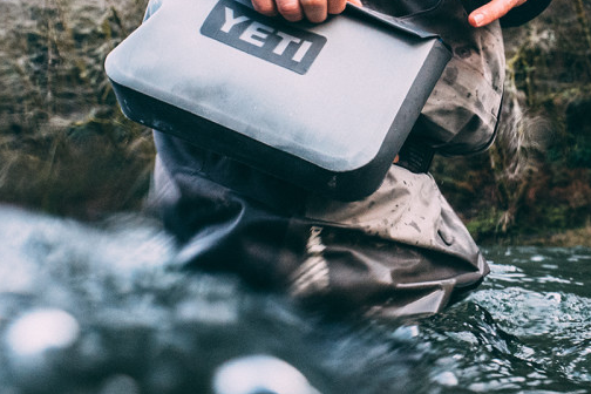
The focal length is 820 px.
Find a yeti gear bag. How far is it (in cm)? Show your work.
Location: (274, 81)
Endpoints: (120, 43), (415, 120)
Apparent span = √((415 - 120)² + (120 - 43)²) = 305 px
Physical span ≈ 22.1 cm
Distance from the camera = focal length · physical span / apparent span = 820 · 22.1 / 305 = 59.4 cm
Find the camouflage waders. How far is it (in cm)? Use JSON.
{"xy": [456, 114], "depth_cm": 79.3}
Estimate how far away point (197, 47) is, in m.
0.596
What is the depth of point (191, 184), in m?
0.738
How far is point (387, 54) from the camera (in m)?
0.614
